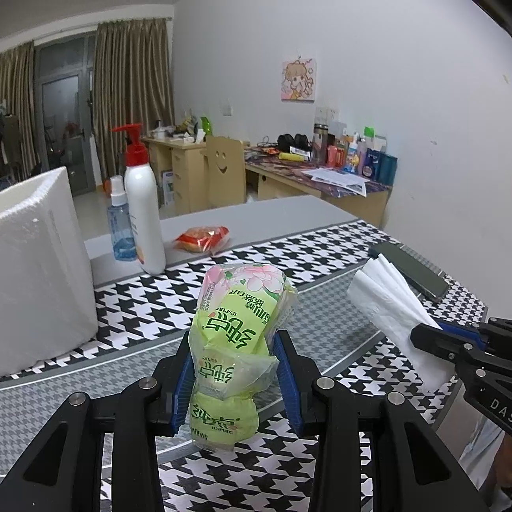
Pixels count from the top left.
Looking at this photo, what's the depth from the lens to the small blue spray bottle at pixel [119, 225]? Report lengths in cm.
Approximately 31.7cm.
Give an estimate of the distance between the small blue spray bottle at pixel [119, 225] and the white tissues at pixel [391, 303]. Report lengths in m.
Approximately 0.340m.
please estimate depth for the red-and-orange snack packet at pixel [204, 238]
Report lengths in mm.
Approximately 360mm.
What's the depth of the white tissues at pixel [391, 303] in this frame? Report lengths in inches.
Approximately 6.0in.
